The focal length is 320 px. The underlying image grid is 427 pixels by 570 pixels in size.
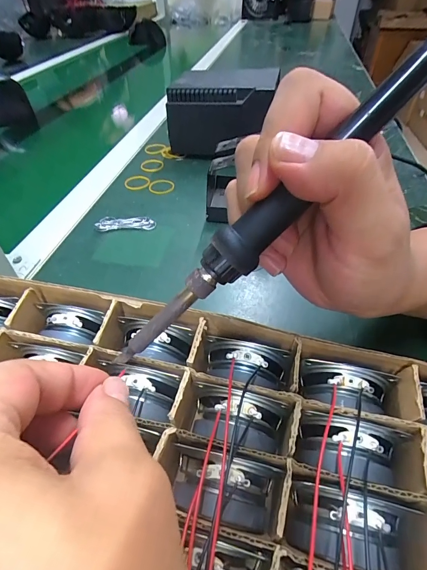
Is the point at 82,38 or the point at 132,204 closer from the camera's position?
the point at 132,204

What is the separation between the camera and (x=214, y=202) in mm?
389

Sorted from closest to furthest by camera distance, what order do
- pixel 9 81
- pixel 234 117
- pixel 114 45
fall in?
pixel 234 117, pixel 9 81, pixel 114 45

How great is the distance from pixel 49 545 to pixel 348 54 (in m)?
1.638

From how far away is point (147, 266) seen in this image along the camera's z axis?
298 millimetres

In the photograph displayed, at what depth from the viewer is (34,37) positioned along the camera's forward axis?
3.801ft

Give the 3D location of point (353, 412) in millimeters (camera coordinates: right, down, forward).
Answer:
(65, 59, 149)

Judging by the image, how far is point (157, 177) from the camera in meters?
0.416

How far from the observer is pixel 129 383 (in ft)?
0.543

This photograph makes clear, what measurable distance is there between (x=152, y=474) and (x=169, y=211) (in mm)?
308

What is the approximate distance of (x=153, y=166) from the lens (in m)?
0.437

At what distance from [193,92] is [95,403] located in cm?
38.4

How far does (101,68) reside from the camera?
1.444 meters

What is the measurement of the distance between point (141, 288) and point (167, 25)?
1.625 m

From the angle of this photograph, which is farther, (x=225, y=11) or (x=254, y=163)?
(x=225, y=11)

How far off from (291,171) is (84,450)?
118 mm

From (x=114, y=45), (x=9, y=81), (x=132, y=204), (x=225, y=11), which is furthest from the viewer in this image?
(x=225, y=11)

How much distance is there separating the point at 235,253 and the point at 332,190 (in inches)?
1.69

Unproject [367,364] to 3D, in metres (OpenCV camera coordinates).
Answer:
(0.083, 0.043, 0.175)

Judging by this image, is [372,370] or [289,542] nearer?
[289,542]

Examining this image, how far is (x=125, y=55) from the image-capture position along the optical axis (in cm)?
115.8

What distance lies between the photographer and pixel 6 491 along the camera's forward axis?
69 mm

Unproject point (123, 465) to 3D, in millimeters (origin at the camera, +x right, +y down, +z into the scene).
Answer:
(-25, 51, 92)
